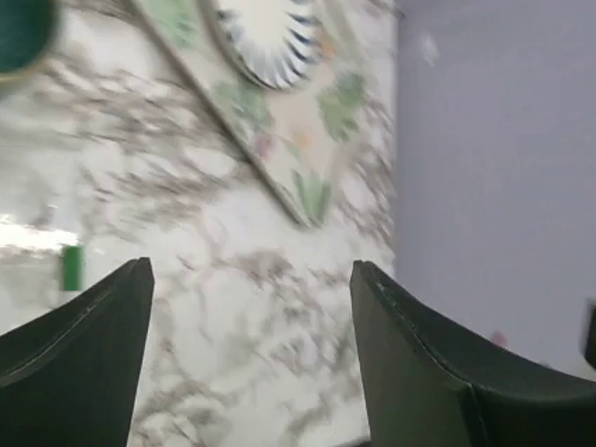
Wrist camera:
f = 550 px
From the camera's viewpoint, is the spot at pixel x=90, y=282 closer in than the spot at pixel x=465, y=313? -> yes
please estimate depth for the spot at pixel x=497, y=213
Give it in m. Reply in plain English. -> From the look of it, the spot at pixel x=497, y=213 is 0.854 meters from the camera.
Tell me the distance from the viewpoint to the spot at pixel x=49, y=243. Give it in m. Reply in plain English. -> The spot at pixel x=49, y=243 has a depth from the camera of 0.356 meters.
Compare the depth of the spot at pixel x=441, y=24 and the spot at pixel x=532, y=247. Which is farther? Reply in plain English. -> Depth comparison of the spot at pixel x=441, y=24 and the spot at pixel x=532, y=247: the farther is the spot at pixel x=441, y=24.
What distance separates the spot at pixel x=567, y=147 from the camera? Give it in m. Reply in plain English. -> From where the picture was taken, the spot at pixel x=567, y=147 is about 0.823 meters away.
